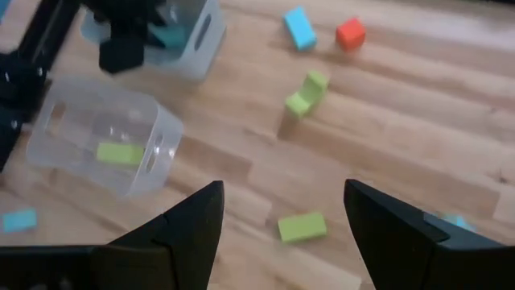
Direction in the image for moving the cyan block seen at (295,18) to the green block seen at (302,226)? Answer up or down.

down

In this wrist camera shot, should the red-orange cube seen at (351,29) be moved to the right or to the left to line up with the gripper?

left

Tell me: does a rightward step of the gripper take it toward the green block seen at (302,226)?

Yes.

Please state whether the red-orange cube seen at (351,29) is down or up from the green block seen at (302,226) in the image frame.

up

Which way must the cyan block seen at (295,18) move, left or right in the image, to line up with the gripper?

left

